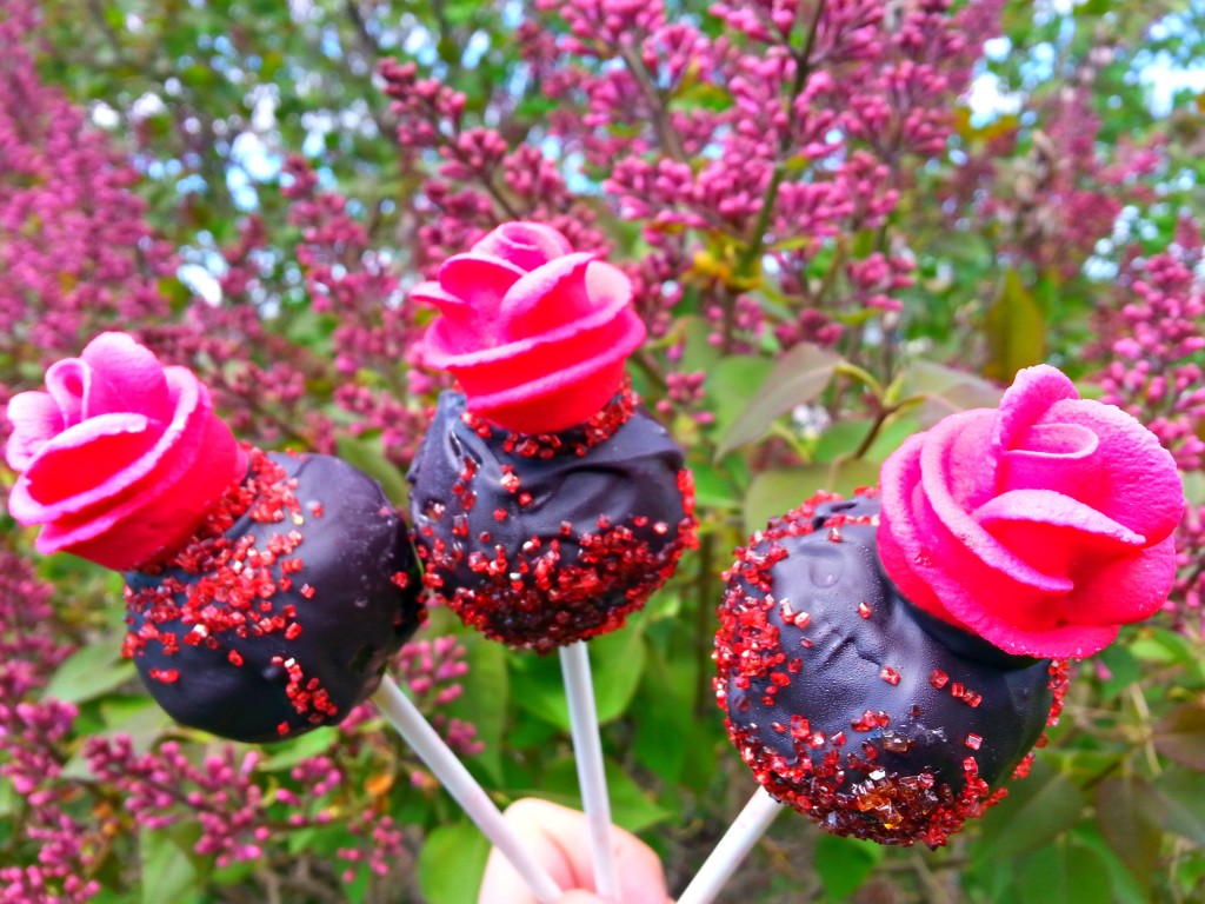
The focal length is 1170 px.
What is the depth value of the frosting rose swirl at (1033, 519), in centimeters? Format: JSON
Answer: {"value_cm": 12.0}
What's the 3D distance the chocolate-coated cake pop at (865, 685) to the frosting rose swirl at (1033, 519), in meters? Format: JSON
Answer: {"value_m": 0.029}
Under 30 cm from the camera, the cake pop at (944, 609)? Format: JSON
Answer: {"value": true}
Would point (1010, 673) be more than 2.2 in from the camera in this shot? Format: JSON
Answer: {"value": true}
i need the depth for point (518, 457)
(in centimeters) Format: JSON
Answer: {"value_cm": 14.8}
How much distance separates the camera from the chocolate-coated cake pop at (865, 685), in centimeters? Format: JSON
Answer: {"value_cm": 13.5}
